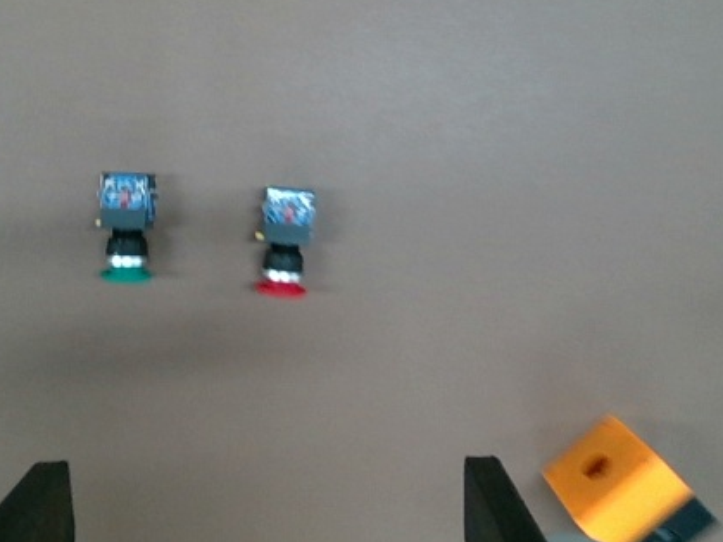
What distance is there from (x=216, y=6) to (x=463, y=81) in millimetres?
189

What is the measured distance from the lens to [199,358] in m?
0.515

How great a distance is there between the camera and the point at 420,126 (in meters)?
0.493

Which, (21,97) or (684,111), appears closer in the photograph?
(21,97)

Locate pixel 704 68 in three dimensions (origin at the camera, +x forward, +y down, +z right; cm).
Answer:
(50.0, -15.0, 25.3)

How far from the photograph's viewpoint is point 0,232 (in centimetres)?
48.6

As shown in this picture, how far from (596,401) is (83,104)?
17.84 inches

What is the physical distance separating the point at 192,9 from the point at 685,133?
376mm

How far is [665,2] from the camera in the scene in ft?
1.603

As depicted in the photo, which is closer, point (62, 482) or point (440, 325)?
point (62, 482)

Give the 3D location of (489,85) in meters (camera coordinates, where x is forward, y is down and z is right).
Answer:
(0.491, -0.137, 0.093)

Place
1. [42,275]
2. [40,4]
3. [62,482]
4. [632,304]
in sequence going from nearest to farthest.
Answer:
[62,482] < [40,4] < [42,275] < [632,304]

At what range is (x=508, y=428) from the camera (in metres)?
0.542

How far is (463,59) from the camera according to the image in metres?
0.486

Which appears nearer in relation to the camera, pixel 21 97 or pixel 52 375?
pixel 21 97

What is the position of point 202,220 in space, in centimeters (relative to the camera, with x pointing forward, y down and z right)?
(49.5, -3.9, -12.0)

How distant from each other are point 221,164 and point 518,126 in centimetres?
22.2

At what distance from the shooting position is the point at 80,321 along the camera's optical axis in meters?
0.503

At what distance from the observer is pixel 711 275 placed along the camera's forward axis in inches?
20.86

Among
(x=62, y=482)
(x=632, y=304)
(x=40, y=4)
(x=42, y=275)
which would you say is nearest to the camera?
(x=62, y=482)

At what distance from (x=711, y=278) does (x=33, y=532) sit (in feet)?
1.715

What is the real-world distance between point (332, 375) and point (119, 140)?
24.0cm

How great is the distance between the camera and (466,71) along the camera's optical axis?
1.601ft
